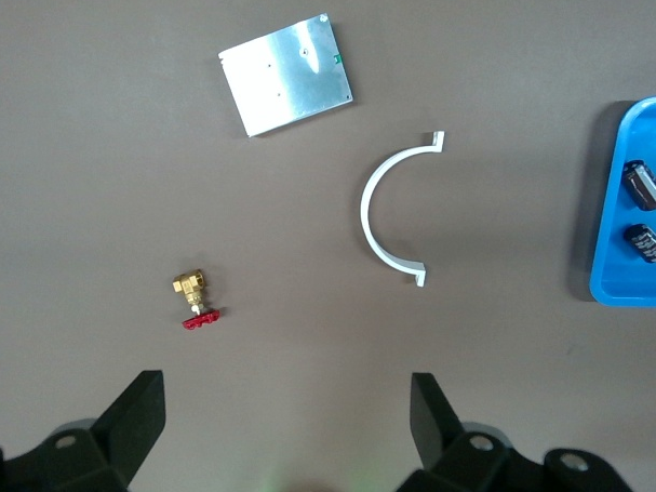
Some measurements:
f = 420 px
> is the silver plate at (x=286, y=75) left of the jaws
(yes/no)
yes
> How much does the wrist need to advance for the fingertips to be even with the silver plate?
334 millimeters
